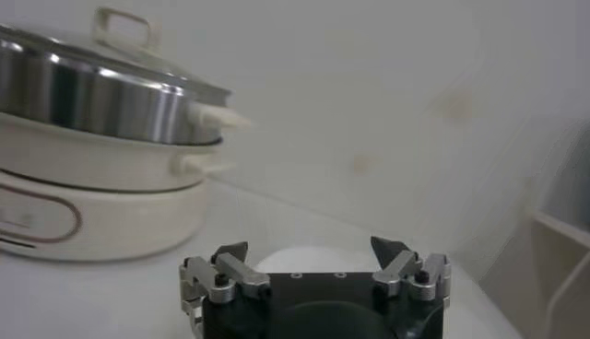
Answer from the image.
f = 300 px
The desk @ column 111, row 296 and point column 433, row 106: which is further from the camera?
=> Point column 433, row 106.
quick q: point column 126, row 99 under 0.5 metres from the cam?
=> Yes.
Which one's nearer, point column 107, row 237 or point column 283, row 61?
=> Point column 107, row 237.
